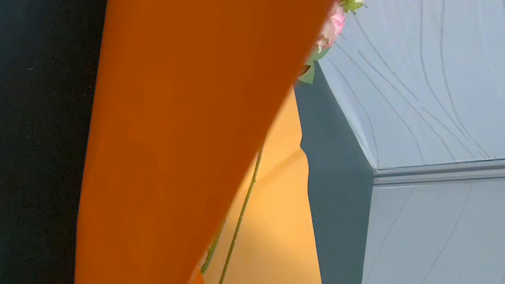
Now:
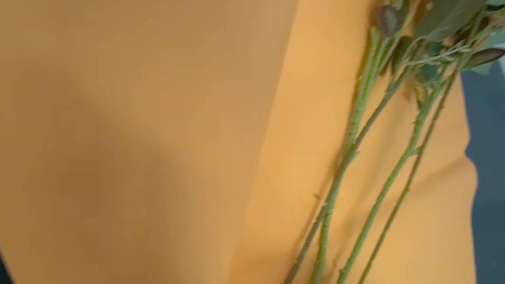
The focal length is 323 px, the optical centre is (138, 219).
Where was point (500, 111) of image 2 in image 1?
[325, 109]
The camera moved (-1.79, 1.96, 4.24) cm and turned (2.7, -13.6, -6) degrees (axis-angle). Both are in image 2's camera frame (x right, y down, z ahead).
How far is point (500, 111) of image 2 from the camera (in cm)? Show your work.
Match in image 1: (325, 109)
Lens distortion: small, but non-square pixels can throw off triangulation
Depth by eye ~ 40.6 cm
